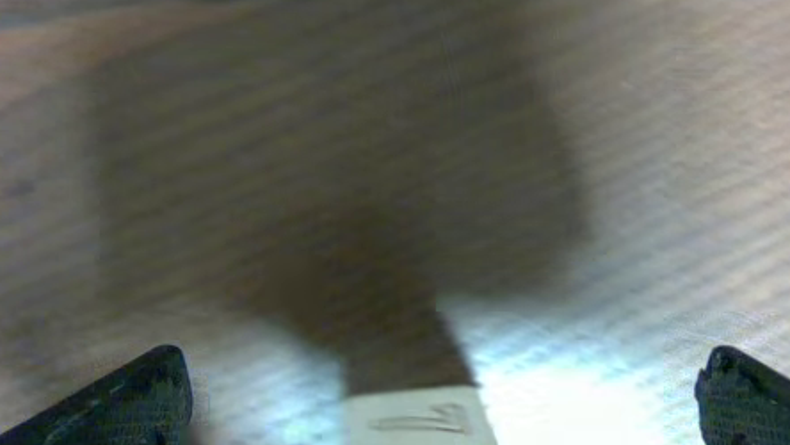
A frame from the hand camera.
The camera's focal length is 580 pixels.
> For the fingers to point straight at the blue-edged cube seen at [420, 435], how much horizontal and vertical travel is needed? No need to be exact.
0.00 m left / 0.02 m down
